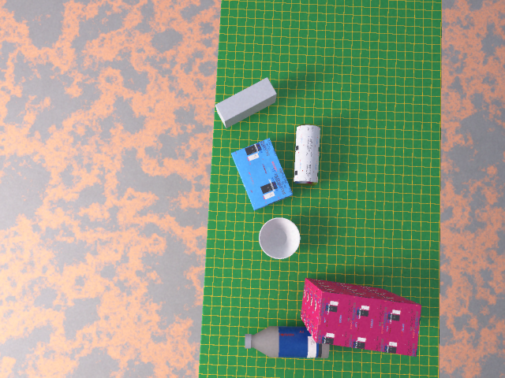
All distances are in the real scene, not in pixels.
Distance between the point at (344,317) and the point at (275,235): 29cm
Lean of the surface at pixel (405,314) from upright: 90°
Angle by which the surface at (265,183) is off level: 0°
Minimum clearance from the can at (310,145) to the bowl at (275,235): 8cm
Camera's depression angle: 84°
